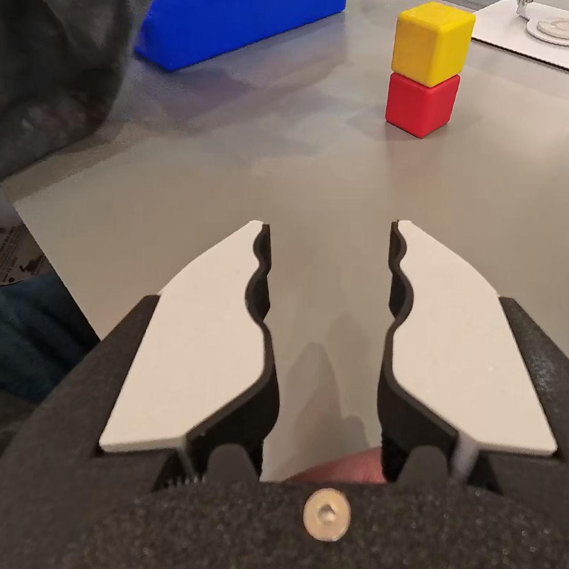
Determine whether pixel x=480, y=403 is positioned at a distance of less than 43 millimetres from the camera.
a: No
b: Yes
a

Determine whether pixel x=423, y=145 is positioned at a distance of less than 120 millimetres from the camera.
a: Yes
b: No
b

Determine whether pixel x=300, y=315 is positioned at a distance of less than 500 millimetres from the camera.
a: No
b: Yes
b

